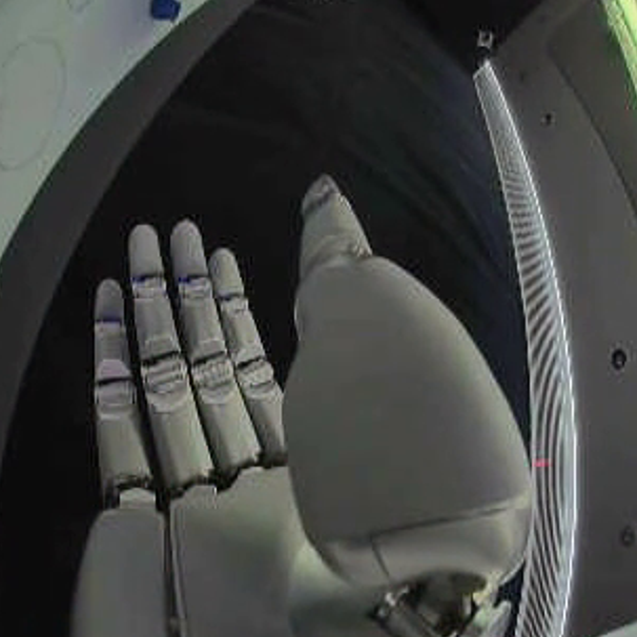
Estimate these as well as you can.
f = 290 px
Prompt: I'm trying to figure out if pixel <137, 24> or pixel <558, 171> is closer to the camera. Which? Answer in a sentence.
Response: When pixel <137, 24> and pixel <558, 171> are compared by distance to the camera, the closer is pixel <137, 24>.

Prompt: Identify the one closer to the camera: pixel <549, 211> or pixel <116, 83>. Answer in a sentence.
Response: Comparing how far pixel <549, 211> and pixel <116, 83> are from the camera, the nearer is pixel <116, 83>.

Prompt: Pixel <463, 32> is it farther from camera than pixel <95, 38>? Return a boolean.
Response: True

Prompt: What depth would a depth sensor at the camera report for pixel <335, 11>? Give it in cm. Answer in a sentence.
Response: Along the camera's viewing axis, pixel <335, 11> is 115 centimeters out.

